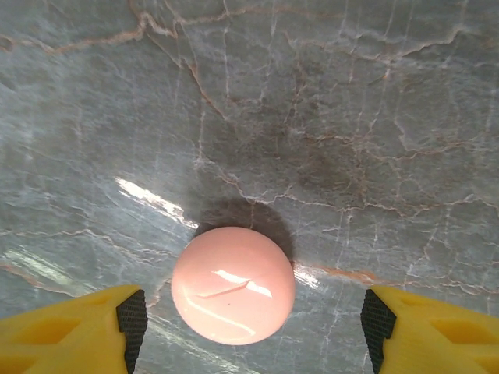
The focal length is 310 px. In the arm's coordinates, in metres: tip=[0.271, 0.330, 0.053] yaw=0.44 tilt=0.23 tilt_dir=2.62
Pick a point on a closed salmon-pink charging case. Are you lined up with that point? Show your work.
Closed salmon-pink charging case: at (234, 284)
Where the gripper would land: (260, 266)
Error right in the image ≈ -0.009 m
Error up in the image ≈ -0.007 m
Image right, in the arm's axes = (cos(yaw), sin(yaw)) = (cos(0.44), sin(0.44)) = (0.905, 0.426)
Image up, in the arm's axes = (-sin(yaw), cos(yaw)) = (-0.426, 0.905)
Move = error right × image right + error up × image up = -0.009 × (0.905, 0.426) + (-0.007) × (-0.426, 0.905) = (-0.005, -0.010) m
Target = tip + move = (0.271, 0.330) + (-0.005, -0.010) = (0.266, 0.320) m
Distance to move = √((-0.005)² + (-0.010)²) = 0.011 m
Lined up (within 0.02 m)? 0.011 < 0.02, so yes
